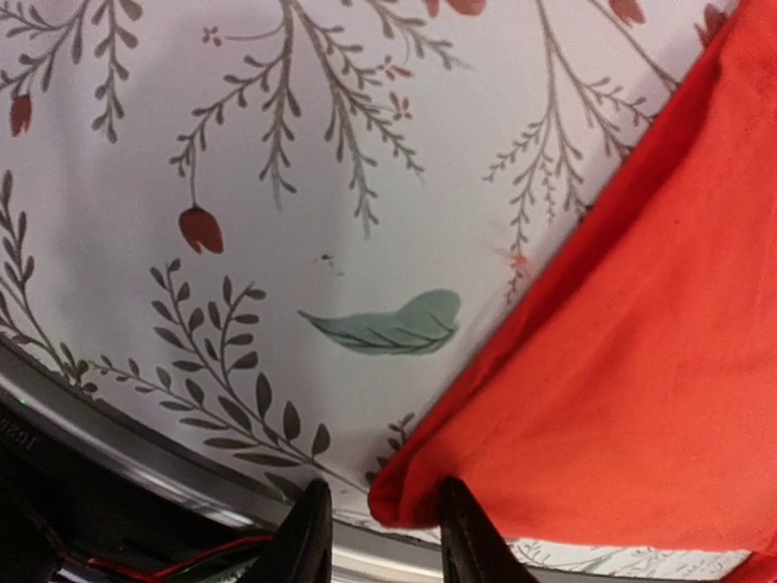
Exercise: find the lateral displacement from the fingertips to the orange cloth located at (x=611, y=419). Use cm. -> 5.7 centimeters right
